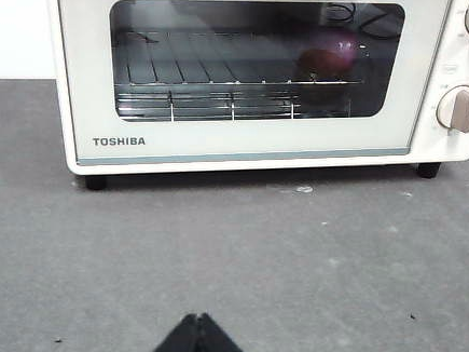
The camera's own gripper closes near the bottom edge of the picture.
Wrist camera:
The Euclidean distance from the gripper fingertips to the oven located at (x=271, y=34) is 30.5 cm.
